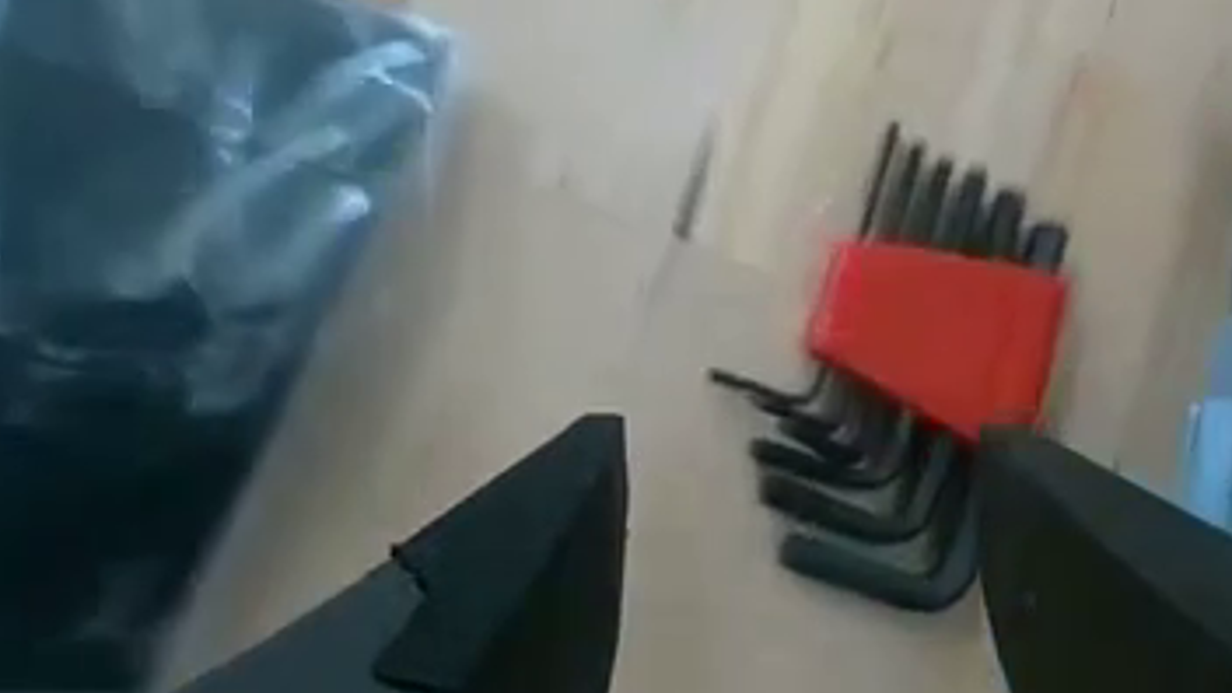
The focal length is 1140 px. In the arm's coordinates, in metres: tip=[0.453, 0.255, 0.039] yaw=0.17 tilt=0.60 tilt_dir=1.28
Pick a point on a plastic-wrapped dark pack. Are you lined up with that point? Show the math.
Plastic-wrapped dark pack: pixel (75, 162)
Going straight down, the gripper lands at: (699, 476)
Error right in the picture ~ -0.073 m
Error up in the picture ~ 0.033 m
Picture right, in the arm's axes = (cos(yaw), sin(yaw)) = (cos(0.17), sin(0.17)) = (0.986, 0.169)
Picture up, in the arm's axes = (-sin(yaw), cos(yaw)) = (-0.169, 0.986)
Move = error right * picture right + error up * picture up = -0.073 * (0.986, 0.169) + 0.033 * (-0.169, 0.986) = (-0.078, 0.020) m
New position = tip + move = (0.453, 0.255) + (-0.078, 0.020) = (0.375, 0.275) m
Length of the move = sqrt((-0.078)**2 + 0.020**2) = 0.081 m
Lined up (within 0.02 m)? 0.081 >= 0.02, so no
